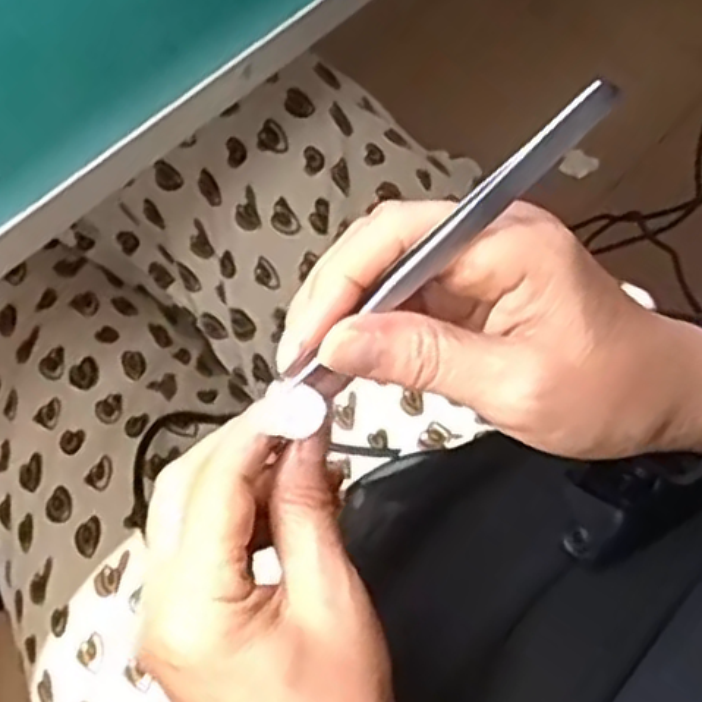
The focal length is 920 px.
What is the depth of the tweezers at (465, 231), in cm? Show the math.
Edges: (606, 80), (309, 387)
Real size parallel to the image plane: about 12.1 cm
Apparent size = sqrt((606 - 309)^2 + (387 - 80)^2) = 427 px
Depth = focal length * real size / apparent size = 920 * 12.1 / 427 = 26.1 cm
